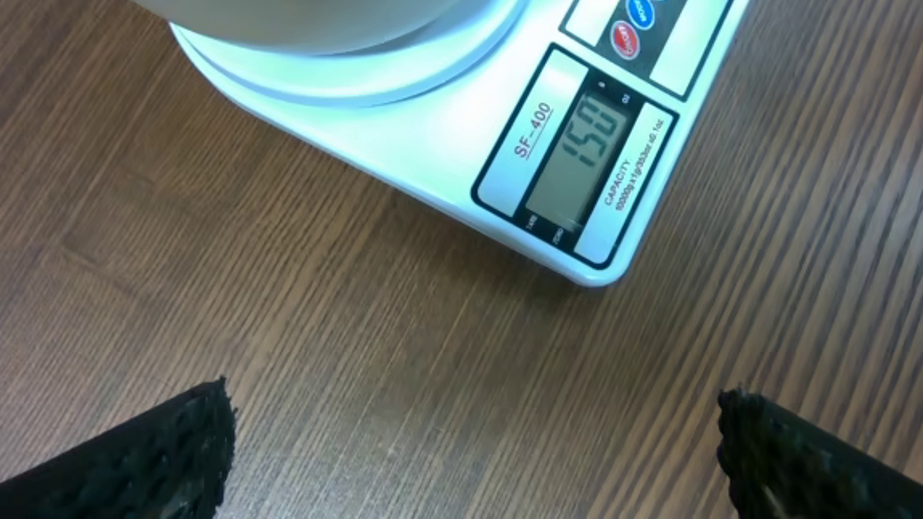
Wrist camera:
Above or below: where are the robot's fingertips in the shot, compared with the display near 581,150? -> below
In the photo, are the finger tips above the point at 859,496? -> yes
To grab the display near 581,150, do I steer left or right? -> right
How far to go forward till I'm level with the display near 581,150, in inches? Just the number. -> 4.4
